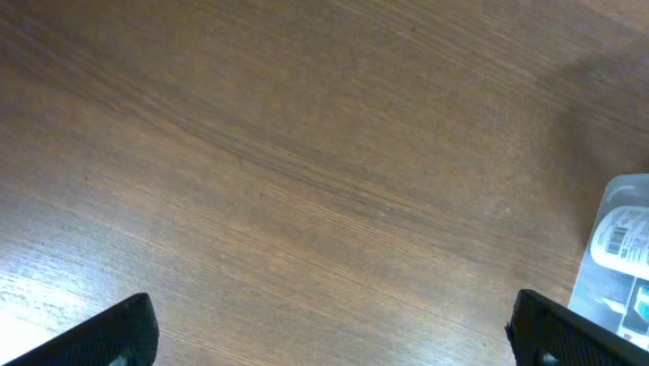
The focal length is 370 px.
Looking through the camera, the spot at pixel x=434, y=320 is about 0.35 m away.
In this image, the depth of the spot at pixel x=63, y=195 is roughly 0.35 m.
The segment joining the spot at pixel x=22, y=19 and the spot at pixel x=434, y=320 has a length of 0.48 m.
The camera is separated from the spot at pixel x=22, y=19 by 0.35 m.
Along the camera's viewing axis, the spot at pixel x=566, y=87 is 0.35 m out.
